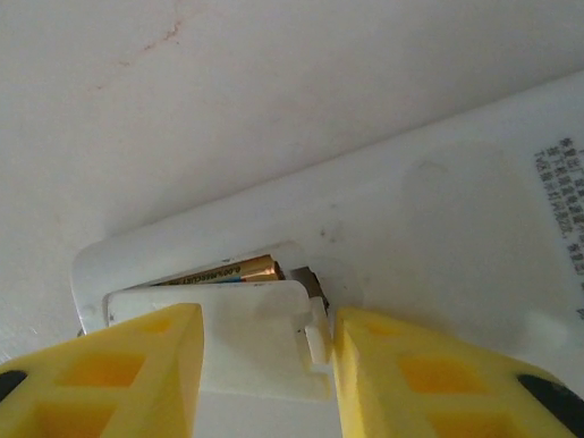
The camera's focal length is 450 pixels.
**Question:** Mirror the photo across its vertical centre line. From the batteries at (231, 271), which way is the white remote control at (434, 201) now, left or right?
**Answer:** left

**Question:** To move the view from the white remote control at (434, 201) over to the batteries at (231, 271), should the frame pan left or right?
**Answer:** left

**Question:** Reading the picture as a north-up map, is the batteries at (231, 271) further north than the white remote control at (434, 201)?
**Answer:** no

